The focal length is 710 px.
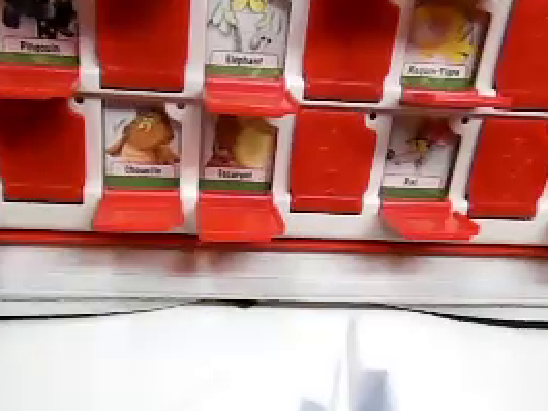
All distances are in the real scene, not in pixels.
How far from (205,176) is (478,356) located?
0.13 meters

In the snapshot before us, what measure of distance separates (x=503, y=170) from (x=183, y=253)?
119 mm

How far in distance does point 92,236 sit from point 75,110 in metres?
0.05

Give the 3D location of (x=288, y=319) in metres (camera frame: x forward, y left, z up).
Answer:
(0.272, -0.006, -0.044)

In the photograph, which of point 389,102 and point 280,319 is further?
point 280,319

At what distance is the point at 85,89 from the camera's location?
234mm

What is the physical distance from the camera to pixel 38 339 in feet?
0.85

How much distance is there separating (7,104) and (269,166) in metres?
0.09

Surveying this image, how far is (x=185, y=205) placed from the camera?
0.25 meters

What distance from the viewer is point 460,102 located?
0.798 feet

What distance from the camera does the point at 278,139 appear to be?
0.809 ft

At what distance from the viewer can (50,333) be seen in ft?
0.85

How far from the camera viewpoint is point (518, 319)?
0.28m

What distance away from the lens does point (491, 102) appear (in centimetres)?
24.5

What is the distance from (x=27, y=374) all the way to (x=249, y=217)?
9.8 cm

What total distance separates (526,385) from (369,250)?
81 mm

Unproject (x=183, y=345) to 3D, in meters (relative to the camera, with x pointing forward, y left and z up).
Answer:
(0.263, 0.034, -0.053)

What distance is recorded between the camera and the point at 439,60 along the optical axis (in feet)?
0.81

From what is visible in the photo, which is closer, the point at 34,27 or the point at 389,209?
the point at 34,27

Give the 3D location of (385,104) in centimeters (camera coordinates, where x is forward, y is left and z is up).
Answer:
(24.3, -3.7, 3.4)
